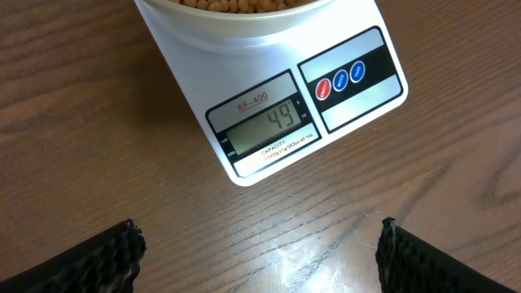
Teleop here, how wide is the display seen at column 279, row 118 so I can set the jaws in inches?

0.7 inches

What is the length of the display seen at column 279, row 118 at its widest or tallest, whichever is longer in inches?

2.0 inches

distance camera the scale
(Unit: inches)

7.3 inches

